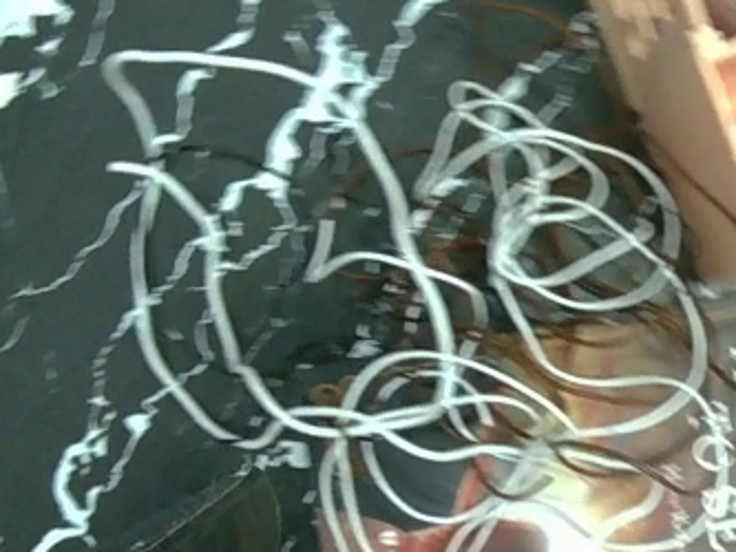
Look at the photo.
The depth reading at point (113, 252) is 35.3cm.
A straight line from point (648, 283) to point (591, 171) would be 4.5cm long.
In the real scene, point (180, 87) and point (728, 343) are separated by 20.9cm, point to point.
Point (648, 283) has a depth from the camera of 32.5cm.
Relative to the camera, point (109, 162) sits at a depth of 35.5cm.
